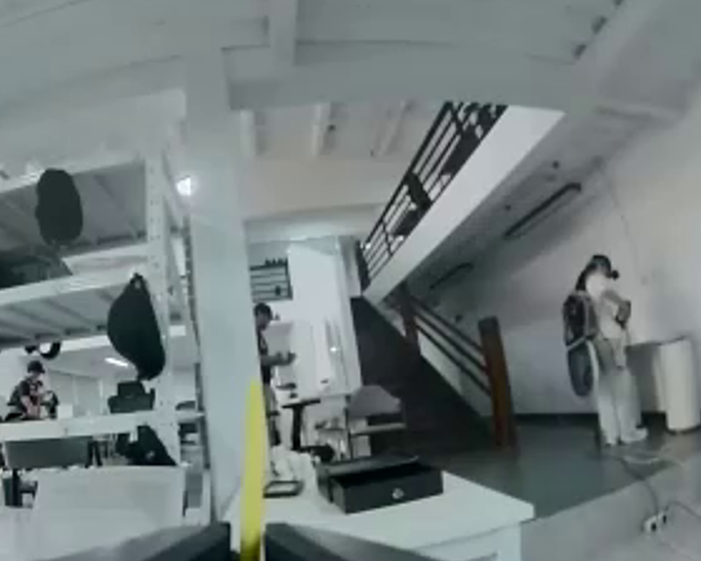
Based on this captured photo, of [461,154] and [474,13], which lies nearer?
[474,13]

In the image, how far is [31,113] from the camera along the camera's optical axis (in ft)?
5.157

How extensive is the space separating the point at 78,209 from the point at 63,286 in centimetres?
25.9

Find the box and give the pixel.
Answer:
[376, 482]

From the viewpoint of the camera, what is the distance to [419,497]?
75.7cm

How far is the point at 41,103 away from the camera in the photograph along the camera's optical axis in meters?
1.592

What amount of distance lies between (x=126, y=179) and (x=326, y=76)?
4.211ft

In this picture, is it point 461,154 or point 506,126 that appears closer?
point 506,126

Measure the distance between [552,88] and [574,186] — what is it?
1.344m

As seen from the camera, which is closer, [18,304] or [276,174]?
[18,304]

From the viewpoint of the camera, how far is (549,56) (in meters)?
2.346

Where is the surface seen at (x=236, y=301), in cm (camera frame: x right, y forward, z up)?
(-44.1, 142.6, -7.8)

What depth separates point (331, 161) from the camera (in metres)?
7.036

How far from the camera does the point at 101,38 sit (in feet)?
4.972

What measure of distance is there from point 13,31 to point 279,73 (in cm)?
136.4

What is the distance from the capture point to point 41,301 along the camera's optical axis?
92.0cm

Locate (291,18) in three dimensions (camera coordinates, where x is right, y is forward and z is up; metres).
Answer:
(-0.223, 1.649, 1.254)

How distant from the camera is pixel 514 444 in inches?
135.44
